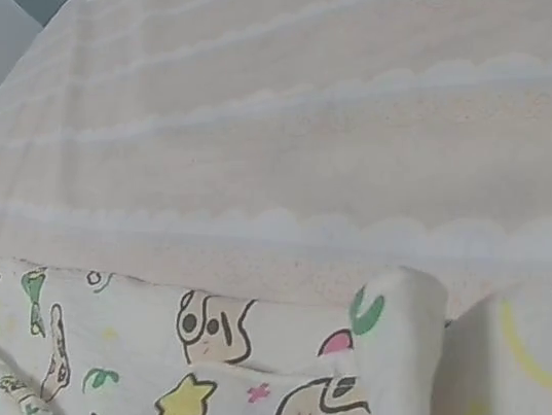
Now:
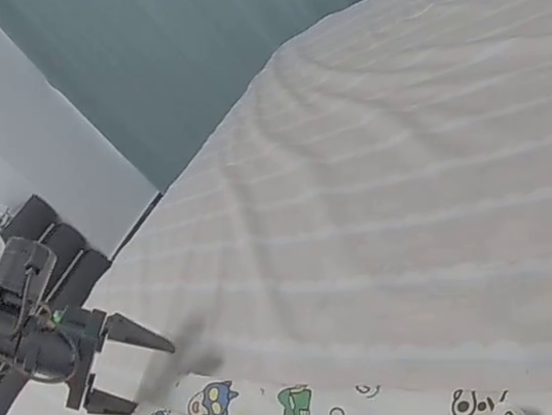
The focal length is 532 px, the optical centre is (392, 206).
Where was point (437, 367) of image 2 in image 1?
[189, 247]
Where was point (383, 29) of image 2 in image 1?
out of view
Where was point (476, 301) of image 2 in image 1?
[259, 145]
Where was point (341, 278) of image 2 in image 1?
[131, 120]
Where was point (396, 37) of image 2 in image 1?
out of view
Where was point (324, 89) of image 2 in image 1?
out of view
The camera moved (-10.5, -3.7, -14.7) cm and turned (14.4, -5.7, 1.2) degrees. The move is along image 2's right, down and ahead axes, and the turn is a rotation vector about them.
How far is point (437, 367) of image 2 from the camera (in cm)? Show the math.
In image 1: (189, 247)
Lens distortion: too large to triangulate
Estimated depth ≈ 38.4 cm
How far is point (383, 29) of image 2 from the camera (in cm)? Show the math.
In image 1: out of view, so can't triangulate
Estimated depth ≈ 110.4 cm
